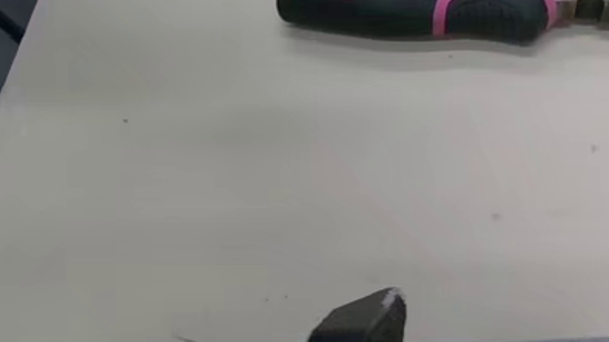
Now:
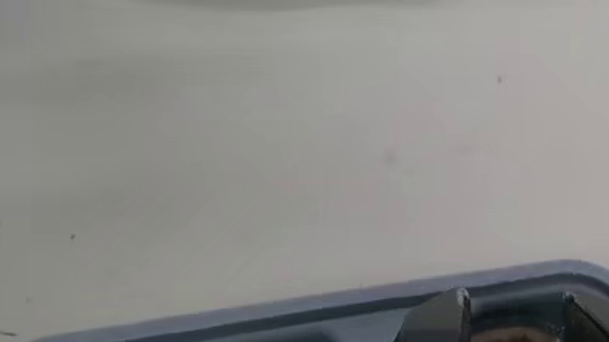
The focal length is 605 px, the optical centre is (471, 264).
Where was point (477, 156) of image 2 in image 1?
[568, 221]
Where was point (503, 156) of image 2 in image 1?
[591, 223]
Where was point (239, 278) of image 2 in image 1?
hidden
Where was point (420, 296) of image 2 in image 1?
out of view
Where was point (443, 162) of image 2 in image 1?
[539, 225]
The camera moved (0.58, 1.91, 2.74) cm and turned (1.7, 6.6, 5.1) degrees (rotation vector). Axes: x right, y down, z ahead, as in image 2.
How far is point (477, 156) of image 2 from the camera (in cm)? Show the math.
Match in image 1: (568, 221)
Lens distortion: small
With the camera's turn undone = (568, 221) rotated by (-1.7, -6.6, -5.1) degrees = (494, 234)
Parallax in y = 234 - 156 = 78 px
Pixels from centre = 234 - 264 = -30 px
Depth = (focal length · move down - pixels from centre · move ahead) / parallax = (605 · 1.91 - (-30) · 2.74) / 78 = (1155.55 - (-82.2)) / 78 = 1237.75 / 78 = 15.9 cm
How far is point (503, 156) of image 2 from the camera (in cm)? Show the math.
Match in image 1: (591, 223)
Lens distortion: small
With the camera's turn undone = (591, 223) rotated by (-1.7, -6.6, -5.1) degrees = (517, 234)
Parallax in y = 234 - 156 = 78 px
Pixels from centre = 234 - 264 = -30 px
Depth = (focal length · move down - pixels from centre · move ahead) / parallax = (605 · 1.91 - (-30) · 2.74) / 78 = (1155.55 - (-82.2)) / 78 = 1237.75 / 78 = 15.9 cm
